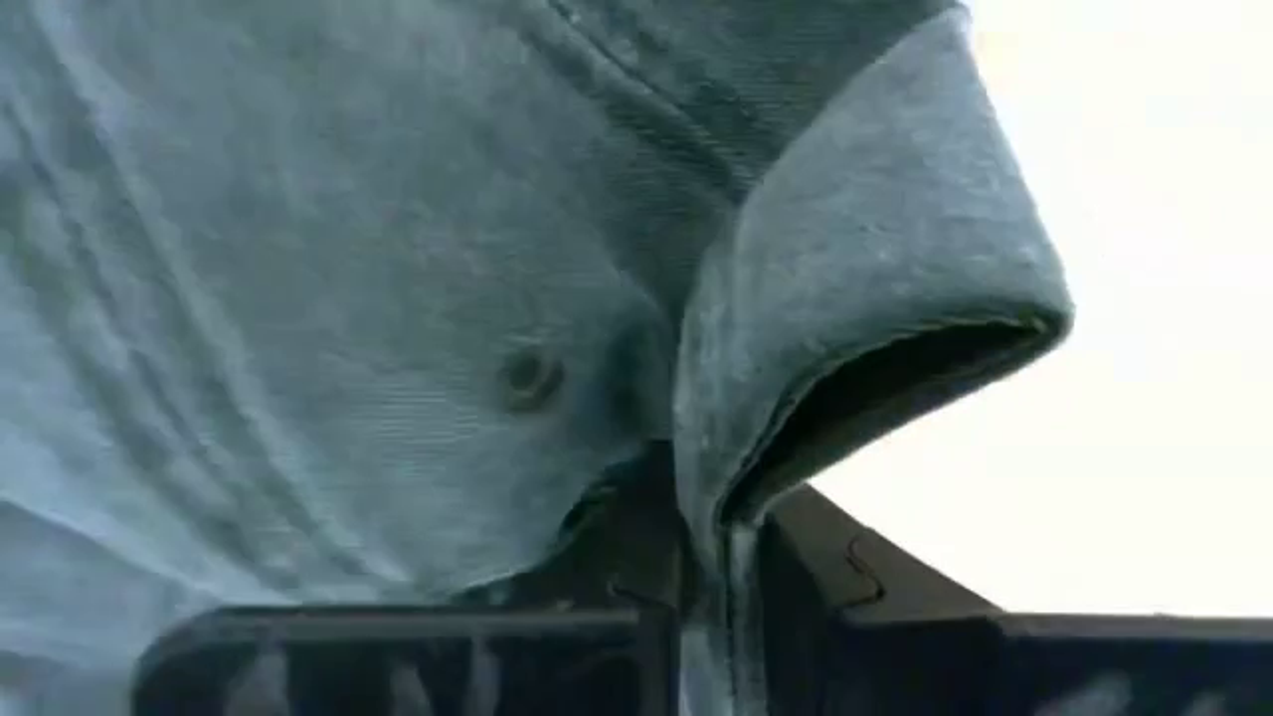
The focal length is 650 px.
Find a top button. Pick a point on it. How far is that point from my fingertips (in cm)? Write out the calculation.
Where the fingertips would meet: at (700, 475), depth ~ 11.0 cm
Top button: at (532, 370), depth ~ 11.0 cm
Ahead = object depth - fingertip depth = 11.0 - 11.0 = 0.0 cm
Right of the fingertips ~ -2.9 cm
Down from the fingertips ~ -1.8 cm
Straight-line distance = sqrt(ahead**2 + right**2 + down**2) = sqrt(0.0**2 + (-2.9)**2 + (-1.8)**2) = 3.4 cm
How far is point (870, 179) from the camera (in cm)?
7.5
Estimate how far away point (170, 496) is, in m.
0.12
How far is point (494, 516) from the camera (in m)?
0.12
